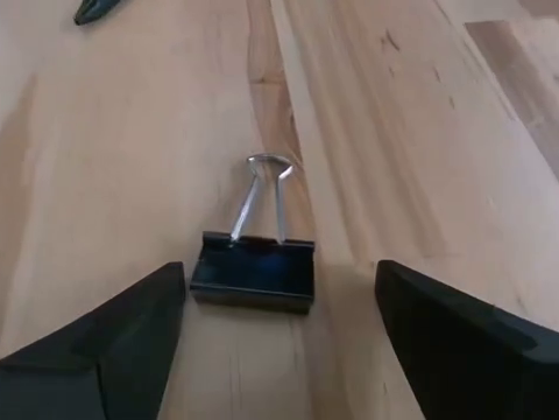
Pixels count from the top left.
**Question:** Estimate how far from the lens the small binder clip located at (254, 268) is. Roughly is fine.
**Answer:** 0.10 m

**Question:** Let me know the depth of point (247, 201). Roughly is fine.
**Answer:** 0.11 m

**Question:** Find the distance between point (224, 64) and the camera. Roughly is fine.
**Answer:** 0.14 m

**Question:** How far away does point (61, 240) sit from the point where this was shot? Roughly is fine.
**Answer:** 0.10 m

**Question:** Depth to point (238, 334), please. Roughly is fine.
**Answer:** 0.10 m

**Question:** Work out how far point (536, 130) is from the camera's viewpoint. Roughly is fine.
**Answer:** 0.14 m

